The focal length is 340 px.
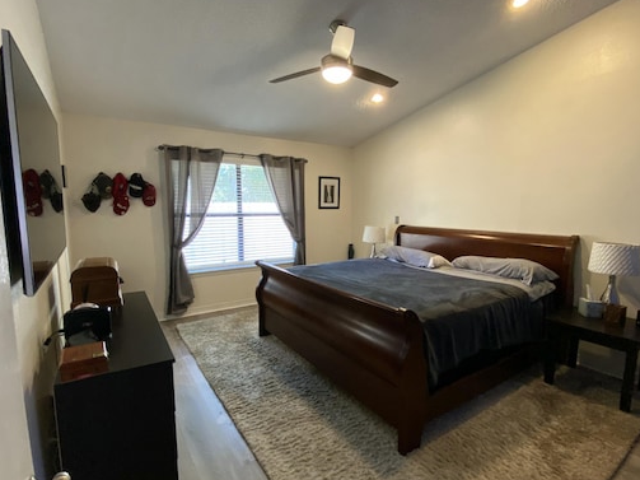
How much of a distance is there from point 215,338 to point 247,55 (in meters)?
2.73

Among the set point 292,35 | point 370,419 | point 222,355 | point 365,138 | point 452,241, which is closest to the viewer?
point 370,419

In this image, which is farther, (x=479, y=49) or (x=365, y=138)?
(x=365, y=138)

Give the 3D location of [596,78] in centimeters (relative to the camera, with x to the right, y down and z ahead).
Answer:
(233, -137, 296)

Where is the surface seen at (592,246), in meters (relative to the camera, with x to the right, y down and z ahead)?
(2.24, 0.06, 2.85)

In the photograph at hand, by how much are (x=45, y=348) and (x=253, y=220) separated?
3280 millimetres

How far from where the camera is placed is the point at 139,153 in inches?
154

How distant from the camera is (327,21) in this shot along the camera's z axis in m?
2.62

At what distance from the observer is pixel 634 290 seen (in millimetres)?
2803

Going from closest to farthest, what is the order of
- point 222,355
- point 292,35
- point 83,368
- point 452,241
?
point 83,368, point 292,35, point 222,355, point 452,241

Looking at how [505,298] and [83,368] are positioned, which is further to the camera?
[505,298]

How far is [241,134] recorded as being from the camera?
454 centimetres

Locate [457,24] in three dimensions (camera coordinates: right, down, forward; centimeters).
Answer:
(112, -175, 285)

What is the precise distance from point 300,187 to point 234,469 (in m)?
3.77

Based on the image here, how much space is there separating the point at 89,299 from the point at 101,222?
6.56 ft

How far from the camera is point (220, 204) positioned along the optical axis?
452cm

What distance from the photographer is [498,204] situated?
12.1ft

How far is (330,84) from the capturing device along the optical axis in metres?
3.62

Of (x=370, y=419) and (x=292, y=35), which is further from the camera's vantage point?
(x=292, y=35)

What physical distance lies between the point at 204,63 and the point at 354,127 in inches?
94.3

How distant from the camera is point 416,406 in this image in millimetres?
1954

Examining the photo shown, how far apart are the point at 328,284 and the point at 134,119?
2928 millimetres

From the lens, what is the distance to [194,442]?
209 centimetres
